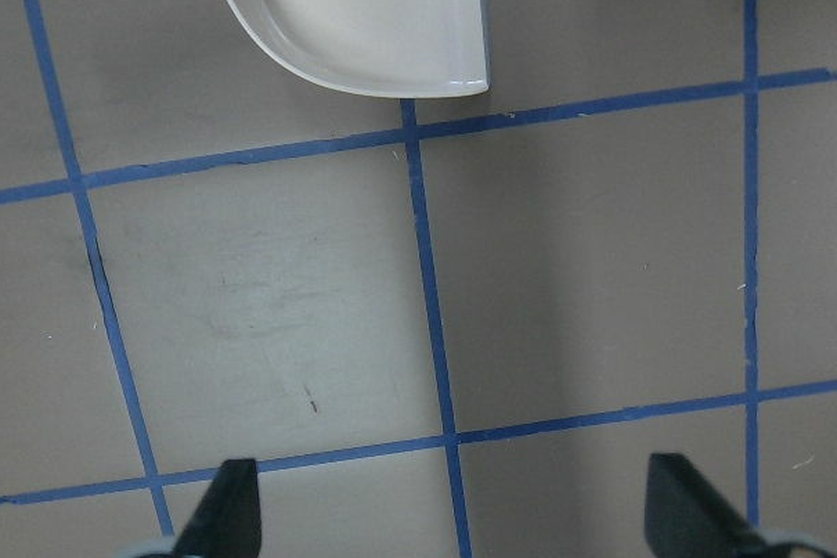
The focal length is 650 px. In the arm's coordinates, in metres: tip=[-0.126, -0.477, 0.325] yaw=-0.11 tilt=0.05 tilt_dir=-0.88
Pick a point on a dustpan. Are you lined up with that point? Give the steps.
Dustpan: at (371, 35)
Where the gripper would land: (416, 252)
Error right in the image: about -0.029 m
Error up in the image: about 0.150 m
Image right, in the arm's axes = (cos(yaw), sin(yaw)) = (cos(-0.11), sin(-0.11)) = (0.994, -0.110)
Image up, in the arm's axes = (-sin(yaw), cos(yaw)) = (0.110, 0.994)
Move = error right * image right + error up * image up = -0.029 * (0.994, -0.110) + 0.150 * (0.110, 0.994) = (-0.012, 0.152) m
Goal = tip + move = (-0.126, -0.477) + (-0.012, 0.152) = (-0.138, -0.325) m
Distance to move = sqrt((-0.012)^2 + 0.152^2) = 0.152 m
Lined up (within 0.02 m)? 0.152 >= 0.02, so no
